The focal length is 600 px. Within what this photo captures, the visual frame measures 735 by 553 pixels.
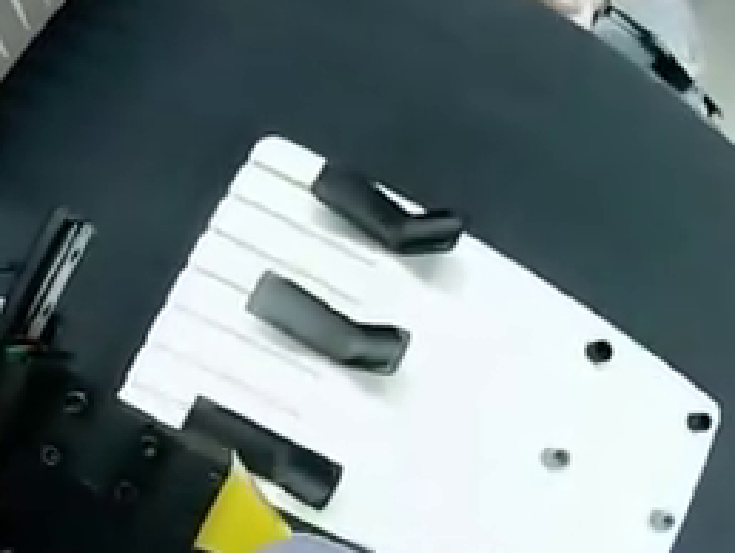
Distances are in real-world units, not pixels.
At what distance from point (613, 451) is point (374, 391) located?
0.438 ft

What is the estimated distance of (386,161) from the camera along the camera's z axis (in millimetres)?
313

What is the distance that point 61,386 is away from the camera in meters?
0.124

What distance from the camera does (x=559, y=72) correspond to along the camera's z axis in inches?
13.89

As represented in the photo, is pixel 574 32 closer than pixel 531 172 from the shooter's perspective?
No

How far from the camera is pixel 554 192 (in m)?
0.328

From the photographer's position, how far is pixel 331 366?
0.273m

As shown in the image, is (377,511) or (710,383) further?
(710,383)

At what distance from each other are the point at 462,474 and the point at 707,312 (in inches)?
7.64

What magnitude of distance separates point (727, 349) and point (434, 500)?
0.217 meters

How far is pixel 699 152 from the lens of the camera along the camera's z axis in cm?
36.3

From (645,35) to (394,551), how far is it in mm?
1260

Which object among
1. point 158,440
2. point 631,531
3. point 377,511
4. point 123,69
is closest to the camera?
point 158,440

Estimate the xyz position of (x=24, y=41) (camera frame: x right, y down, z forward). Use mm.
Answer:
(-187, -150, 291)

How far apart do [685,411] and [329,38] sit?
0.288 metres

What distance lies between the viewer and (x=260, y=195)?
0.287m

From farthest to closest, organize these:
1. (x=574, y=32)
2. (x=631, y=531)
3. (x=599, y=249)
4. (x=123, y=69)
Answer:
(x=574, y=32)
(x=599, y=249)
(x=123, y=69)
(x=631, y=531)

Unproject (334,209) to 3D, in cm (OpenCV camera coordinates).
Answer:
(-1.4, -3.1, 27.3)

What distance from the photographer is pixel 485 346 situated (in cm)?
28.9

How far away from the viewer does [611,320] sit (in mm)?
316

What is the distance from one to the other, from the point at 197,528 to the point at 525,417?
7.93 inches

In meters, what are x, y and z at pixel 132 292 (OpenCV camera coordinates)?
(-0.111, 0.004, 0.273)

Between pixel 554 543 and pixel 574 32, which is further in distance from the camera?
pixel 574 32
